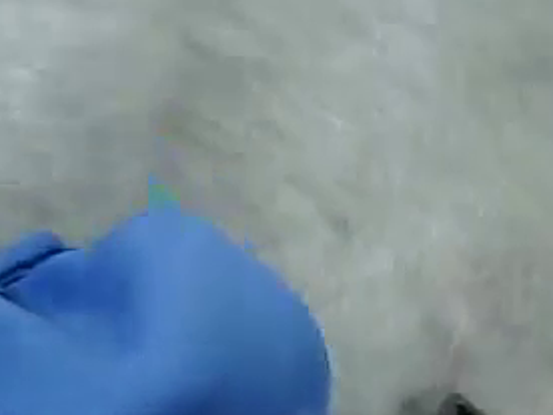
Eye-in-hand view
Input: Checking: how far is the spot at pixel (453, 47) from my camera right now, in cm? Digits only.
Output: 42.4
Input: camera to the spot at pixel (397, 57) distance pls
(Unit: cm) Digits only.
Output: 41.5
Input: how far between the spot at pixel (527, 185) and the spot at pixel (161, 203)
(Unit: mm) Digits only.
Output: 156
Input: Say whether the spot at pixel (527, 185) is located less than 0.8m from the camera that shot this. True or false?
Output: true
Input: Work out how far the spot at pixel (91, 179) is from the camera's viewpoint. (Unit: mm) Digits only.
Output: 360
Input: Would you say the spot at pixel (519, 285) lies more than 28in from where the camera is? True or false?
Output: false
